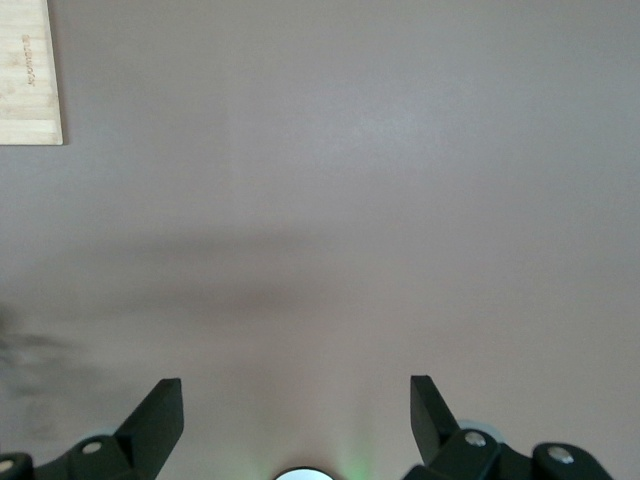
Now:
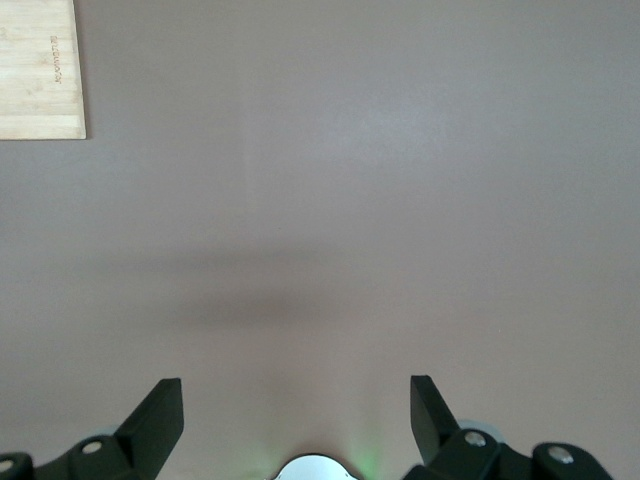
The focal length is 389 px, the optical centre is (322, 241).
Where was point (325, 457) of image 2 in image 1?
[315, 471]
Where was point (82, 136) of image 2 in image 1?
[58, 142]
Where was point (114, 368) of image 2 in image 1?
[96, 382]
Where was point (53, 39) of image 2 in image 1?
[25, 38]
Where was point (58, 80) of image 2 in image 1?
[31, 82]
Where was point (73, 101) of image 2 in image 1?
[48, 105]
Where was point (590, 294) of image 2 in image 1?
[584, 305]
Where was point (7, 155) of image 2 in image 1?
out of view
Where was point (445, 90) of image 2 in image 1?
[439, 96]
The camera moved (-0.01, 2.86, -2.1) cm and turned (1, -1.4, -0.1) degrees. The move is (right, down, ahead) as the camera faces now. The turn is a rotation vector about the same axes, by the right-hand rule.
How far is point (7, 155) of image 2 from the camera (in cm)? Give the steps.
In image 1: out of view, so can't triangulate
Depth ≈ 64.6 cm
